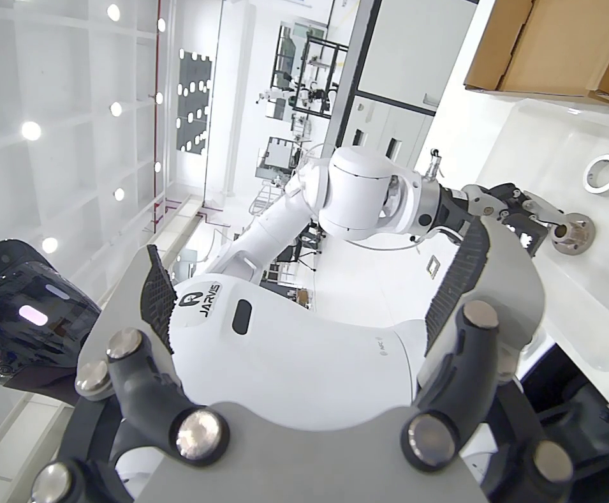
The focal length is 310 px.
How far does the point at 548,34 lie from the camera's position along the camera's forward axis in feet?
1.483

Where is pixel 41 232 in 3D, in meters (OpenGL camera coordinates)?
(-3.476, 0.240, -4.035)

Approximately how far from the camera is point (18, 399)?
3928 millimetres

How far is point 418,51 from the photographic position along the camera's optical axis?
0.929 meters

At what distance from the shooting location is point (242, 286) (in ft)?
1.647

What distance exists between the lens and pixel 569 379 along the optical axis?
747 millimetres

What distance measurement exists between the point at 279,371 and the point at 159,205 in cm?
687.2

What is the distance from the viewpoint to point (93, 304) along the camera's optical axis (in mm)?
512

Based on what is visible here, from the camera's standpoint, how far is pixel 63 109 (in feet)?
12.608

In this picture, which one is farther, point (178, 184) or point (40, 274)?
point (178, 184)

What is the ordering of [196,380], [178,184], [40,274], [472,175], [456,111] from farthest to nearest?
1. [178,184]
2. [456,111]
3. [472,175]
4. [40,274]
5. [196,380]

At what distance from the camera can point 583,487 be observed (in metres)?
0.589

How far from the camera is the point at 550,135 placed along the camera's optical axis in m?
0.428

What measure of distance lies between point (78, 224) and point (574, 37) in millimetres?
5722

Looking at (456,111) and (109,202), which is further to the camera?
(109,202)

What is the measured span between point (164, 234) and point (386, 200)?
653.6 cm

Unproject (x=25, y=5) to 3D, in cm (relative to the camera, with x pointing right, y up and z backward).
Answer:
(-299.7, 260.7, -293.6)

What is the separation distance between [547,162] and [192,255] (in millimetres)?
6272

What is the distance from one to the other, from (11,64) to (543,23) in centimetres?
467.1

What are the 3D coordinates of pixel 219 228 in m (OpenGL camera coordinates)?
(-1.873, 0.459, -6.504)

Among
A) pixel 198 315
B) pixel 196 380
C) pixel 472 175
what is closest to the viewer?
pixel 196 380

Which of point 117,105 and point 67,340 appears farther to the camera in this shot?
point 117,105

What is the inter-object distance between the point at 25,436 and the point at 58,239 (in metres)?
2.467
